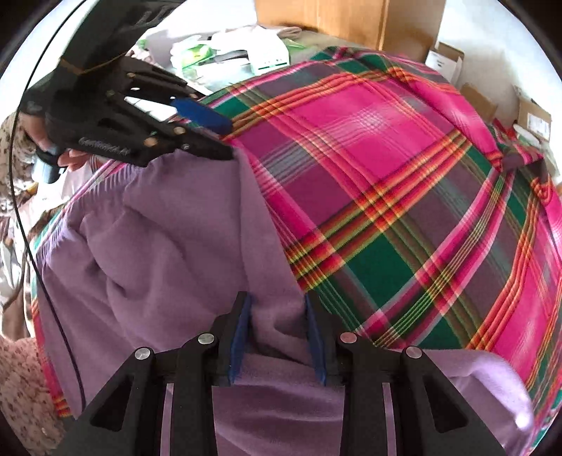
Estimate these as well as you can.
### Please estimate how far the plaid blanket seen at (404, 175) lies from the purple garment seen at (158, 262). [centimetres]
The distance is about 19.3 cm.

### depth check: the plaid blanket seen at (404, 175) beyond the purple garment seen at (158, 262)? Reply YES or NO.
YES

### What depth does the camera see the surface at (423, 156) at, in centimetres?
Approximately 15.5 cm.

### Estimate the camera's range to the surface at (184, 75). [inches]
19.4 in from the camera.

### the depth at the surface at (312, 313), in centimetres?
It's about 9.7 cm away.

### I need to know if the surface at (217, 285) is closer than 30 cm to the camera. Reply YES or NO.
YES

